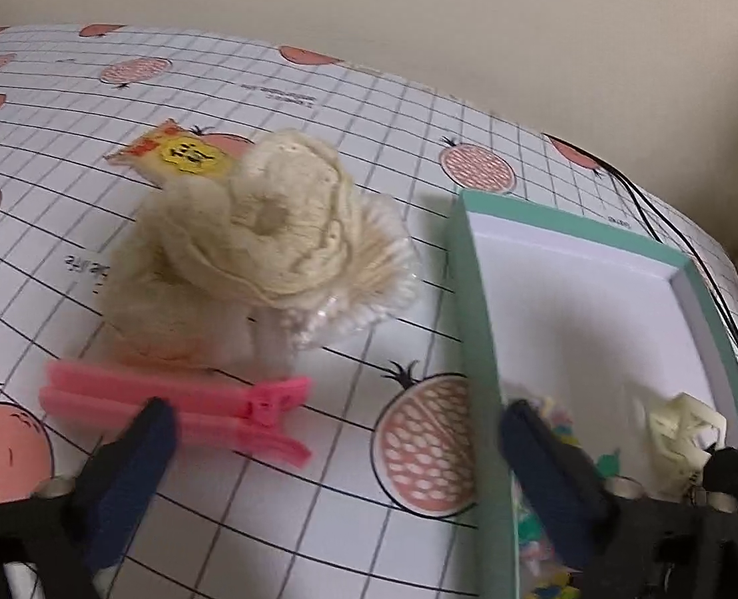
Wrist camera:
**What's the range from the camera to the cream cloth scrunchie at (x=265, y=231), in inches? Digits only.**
5.9

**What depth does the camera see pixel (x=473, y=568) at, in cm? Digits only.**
13.5

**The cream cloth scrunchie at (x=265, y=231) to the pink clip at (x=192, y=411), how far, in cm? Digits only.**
7.1

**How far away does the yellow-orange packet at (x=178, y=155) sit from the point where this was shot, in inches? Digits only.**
7.7

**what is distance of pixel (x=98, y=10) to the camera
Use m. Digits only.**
0.350

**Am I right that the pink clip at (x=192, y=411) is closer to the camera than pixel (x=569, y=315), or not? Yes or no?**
Yes.

